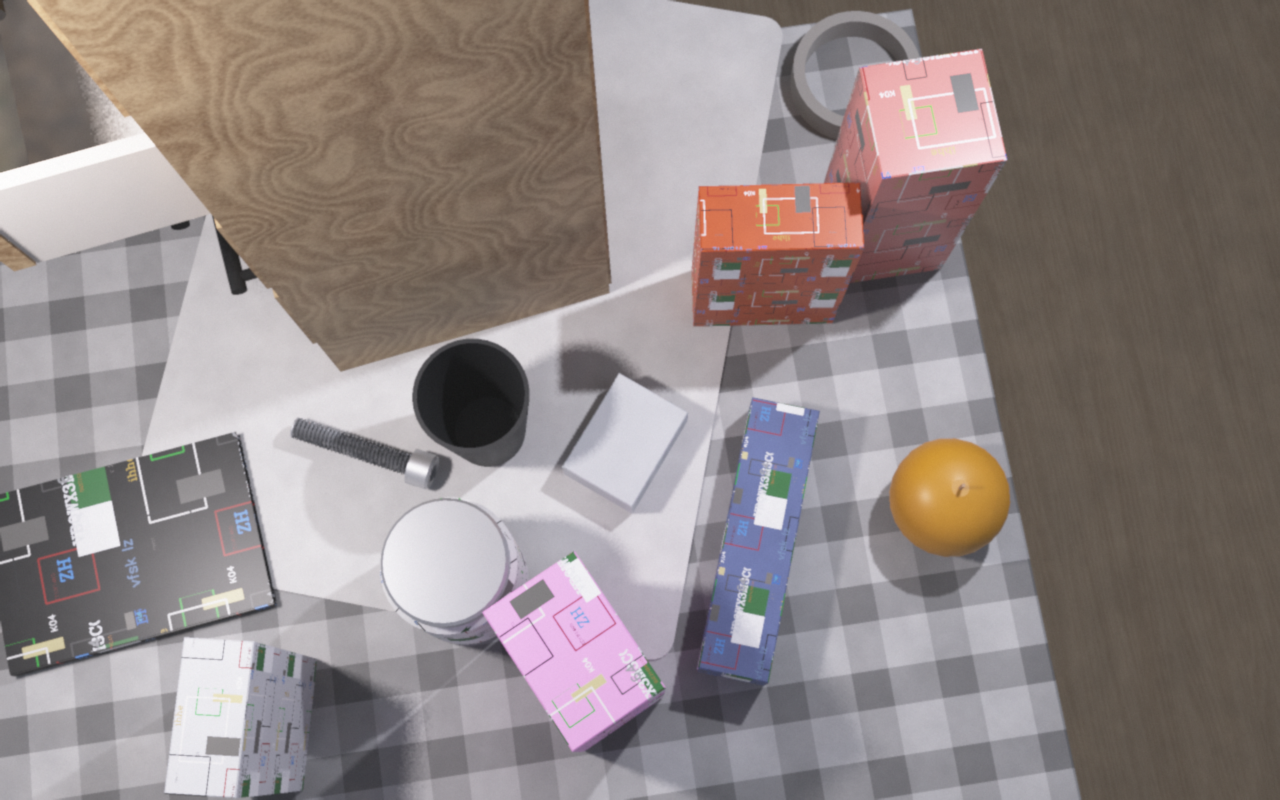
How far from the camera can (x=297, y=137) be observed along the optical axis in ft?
2.264

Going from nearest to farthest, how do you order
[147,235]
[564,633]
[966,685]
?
[564,633] < [966,685] < [147,235]

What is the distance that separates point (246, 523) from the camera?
3.334 feet

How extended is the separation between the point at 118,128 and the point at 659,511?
43.2 cm

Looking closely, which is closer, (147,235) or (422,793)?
(422,793)

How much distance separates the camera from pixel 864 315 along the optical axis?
1060mm

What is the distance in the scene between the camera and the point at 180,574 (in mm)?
1009

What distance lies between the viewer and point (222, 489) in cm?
102.2

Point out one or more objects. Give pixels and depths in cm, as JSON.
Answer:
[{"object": "box", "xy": [575, 653], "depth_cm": 85.7}]

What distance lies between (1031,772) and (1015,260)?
109.2 cm

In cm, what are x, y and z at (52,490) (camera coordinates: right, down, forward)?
(-40.3, 6.2, 102.2)

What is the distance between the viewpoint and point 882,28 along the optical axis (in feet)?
3.559

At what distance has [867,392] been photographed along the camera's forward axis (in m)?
1.047

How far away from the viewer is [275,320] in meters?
1.060

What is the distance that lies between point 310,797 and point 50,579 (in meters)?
0.231

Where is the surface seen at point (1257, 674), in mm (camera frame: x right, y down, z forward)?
(761, 338, 1839)

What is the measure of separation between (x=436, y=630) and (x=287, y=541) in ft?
0.550

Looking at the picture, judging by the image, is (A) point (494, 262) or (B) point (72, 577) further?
(B) point (72, 577)
